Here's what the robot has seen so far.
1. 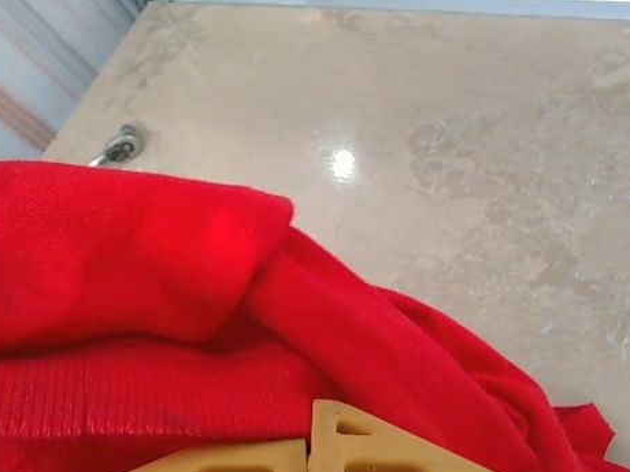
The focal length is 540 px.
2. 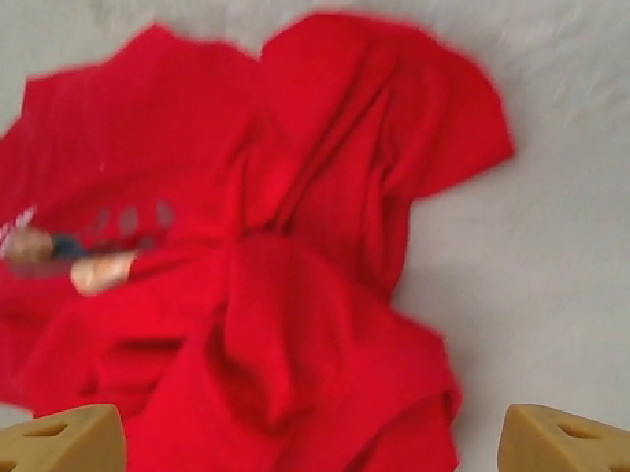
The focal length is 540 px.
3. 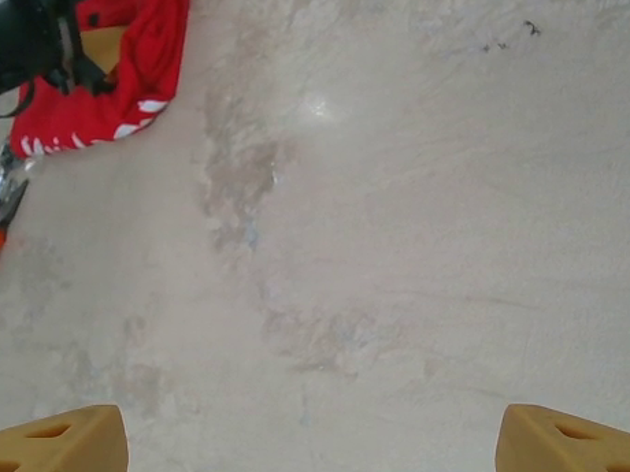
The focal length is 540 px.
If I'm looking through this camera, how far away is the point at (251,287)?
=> 14.6 in.
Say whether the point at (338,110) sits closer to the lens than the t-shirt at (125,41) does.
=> Yes.
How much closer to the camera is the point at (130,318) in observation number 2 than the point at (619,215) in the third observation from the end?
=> 4.2 in.
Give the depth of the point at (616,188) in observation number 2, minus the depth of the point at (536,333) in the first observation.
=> -5.3 in.
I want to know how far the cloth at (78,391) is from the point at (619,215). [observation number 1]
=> 15.1 in.
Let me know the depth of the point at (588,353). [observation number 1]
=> 13.4 in.
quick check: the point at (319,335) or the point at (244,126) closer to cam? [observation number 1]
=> The point at (319,335).
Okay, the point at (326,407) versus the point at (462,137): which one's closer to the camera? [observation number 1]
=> The point at (326,407).
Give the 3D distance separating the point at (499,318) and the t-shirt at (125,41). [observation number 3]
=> 15.9 in.
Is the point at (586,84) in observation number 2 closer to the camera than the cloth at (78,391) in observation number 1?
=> No.
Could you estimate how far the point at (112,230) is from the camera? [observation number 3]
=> 19.5 in.
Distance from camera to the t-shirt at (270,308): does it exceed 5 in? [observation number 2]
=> Yes.
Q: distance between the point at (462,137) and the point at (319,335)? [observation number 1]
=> 15.2 in.
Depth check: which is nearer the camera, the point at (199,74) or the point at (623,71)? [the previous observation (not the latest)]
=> The point at (623,71).
